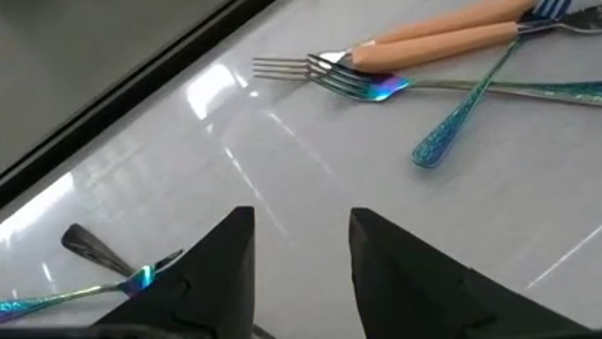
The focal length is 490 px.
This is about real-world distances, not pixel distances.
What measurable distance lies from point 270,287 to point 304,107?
132 millimetres

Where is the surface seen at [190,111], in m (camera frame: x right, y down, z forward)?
(-0.088, -0.046, 0.382)

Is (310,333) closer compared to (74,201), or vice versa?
(310,333)

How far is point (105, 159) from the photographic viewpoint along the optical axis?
1.252 feet

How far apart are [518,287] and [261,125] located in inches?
7.57

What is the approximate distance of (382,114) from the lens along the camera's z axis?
331 millimetres

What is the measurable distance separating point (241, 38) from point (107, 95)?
0.125 m

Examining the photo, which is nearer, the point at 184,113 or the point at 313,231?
the point at 313,231

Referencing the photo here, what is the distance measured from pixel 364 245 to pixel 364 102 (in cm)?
25.6

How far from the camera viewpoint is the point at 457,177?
0.295 m

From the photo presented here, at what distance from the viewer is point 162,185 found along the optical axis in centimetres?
35.2

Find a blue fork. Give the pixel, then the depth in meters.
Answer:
(62,300), 0.323 meters

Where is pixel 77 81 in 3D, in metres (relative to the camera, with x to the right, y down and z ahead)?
(-0.892, -0.348, 1.845)

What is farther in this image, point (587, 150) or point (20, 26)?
point (20, 26)

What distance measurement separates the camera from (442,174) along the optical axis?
0.299 m

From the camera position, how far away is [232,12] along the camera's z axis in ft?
1.351

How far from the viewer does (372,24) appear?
14.81 inches

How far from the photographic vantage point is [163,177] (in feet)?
1.164
